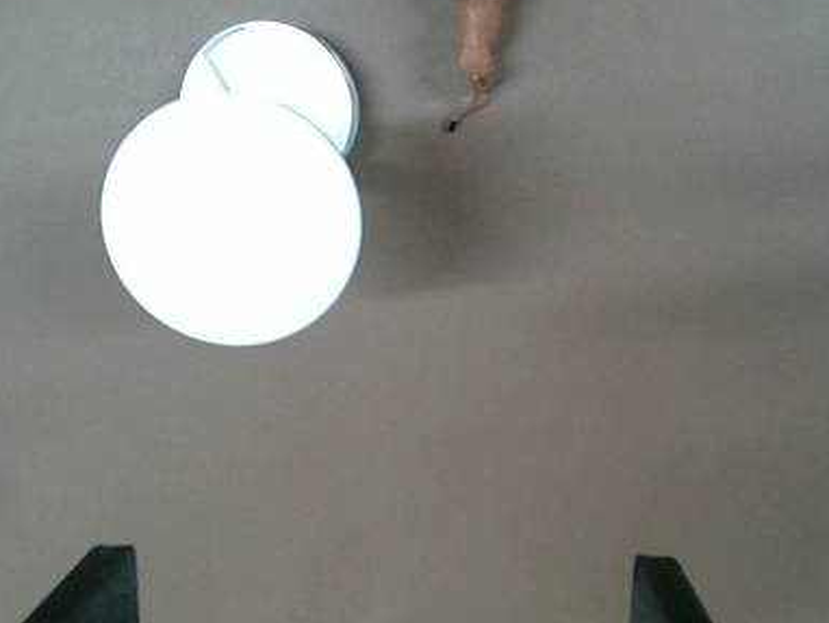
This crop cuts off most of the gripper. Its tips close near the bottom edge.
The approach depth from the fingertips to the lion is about 15.1 inches.
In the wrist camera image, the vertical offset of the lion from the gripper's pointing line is 7.8 inches up.
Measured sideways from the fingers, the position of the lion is 1.4 inches to the right.
